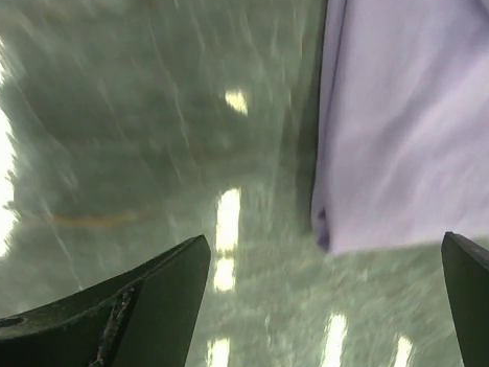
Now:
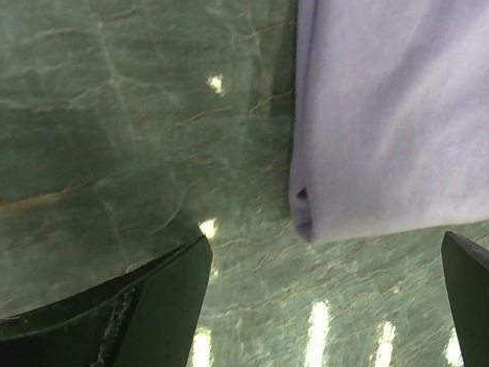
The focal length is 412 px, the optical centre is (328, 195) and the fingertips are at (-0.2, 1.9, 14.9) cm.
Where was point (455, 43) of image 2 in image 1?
[449, 93]
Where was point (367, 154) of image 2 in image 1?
[375, 181]
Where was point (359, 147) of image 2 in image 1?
[369, 177]
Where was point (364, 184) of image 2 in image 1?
[373, 205]
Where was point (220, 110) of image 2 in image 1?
[259, 148]
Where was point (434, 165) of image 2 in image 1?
[432, 191]
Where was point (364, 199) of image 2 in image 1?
[372, 217]
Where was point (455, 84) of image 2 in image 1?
[449, 125]
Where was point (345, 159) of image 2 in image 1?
[357, 185]
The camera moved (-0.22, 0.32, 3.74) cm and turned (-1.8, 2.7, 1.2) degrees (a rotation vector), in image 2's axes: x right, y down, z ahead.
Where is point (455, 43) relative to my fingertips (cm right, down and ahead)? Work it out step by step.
In image 1: (449, 93)
Lens distortion: small
Corrected for the turn = (449, 93) rotated by (1.8, -2.7, -1.2) degrees = (427, 78)
Shift in y = 78 − 43 = 35 px
Pixels from centre = 78 − 195 = -117 px
Depth = (focal length × move down − pixels from centre × move ahead) ÷ shift = (412 × 0.32 − (-117) × 3.74) ÷ 35 = (131.84 − (-437.58)) ÷ 35 = 569.42 ÷ 35 = 16.3 cm
Right of the camera = (x − centre x) × depth ÷ focal length = (455 − 328) × 16.3 ÷ 412 = 5.0 cm
Down from the camera = (y − centre y) × depth ÷ focal length = (43 − 195) × 16.3 ÷ 412 = -6.0 cm
Offset = (right, down, depth) − fingertips = (5.0, -6.0, 16.3) − (-0.2, 1.9, 14.9) = (5.2, -7.9, 1.4) cm
If I closed now, would that point be between the fingertips? no
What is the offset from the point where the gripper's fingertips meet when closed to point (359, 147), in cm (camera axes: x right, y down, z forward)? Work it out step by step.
In image 1: (369, 177)
Lens distortion: small
Corrected for the turn = (369, 177) rotated by (1.8, -2.7, -1.2) degrees = (349, 163)
Shift in y = 163 − 147 = 16 px
Pixels from centre = 163 − 195 = -32 px
Depth = (focal length × move down − pixels from centre × move ahead) ÷ shift = (412 × 0.32 − (-32) × 3.74) ÷ 16 = (131.84 − (-119.68)) ÷ 16 = 251.52 ÷ 16 = 15.7 cm
Right of the camera = (x − centre x) × depth ÷ focal length = (359 − 328) × 15.7 ÷ 412 = 1.2 cm
Down from the camera = (y − centre y) × depth ÷ focal length = (147 − 195) × 15.7 ÷ 412 = -1.8 cm
Offset = (right, down, depth) − fingertips = (1.2, -1.8, 15.7) − (-0.2, 1.9, 14.9) = (1.4, -3.7, 0.8) cm
If I closed now, would that point be between the fingertips? no
